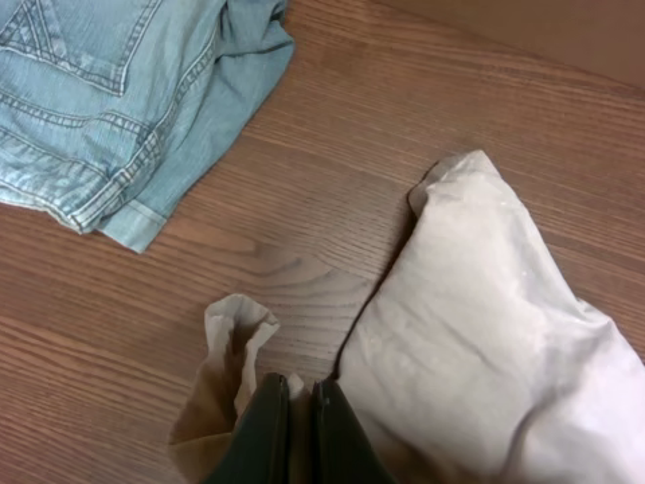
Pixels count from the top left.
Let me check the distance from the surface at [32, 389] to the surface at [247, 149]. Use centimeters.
around 25.9 cm
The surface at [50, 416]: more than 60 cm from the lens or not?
nope
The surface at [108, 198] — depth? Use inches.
around 11.9 in
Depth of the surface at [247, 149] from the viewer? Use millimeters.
around 380 mm
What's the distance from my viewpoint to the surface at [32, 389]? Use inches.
around 13.1 in
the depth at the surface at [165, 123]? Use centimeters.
around 33.2 cm
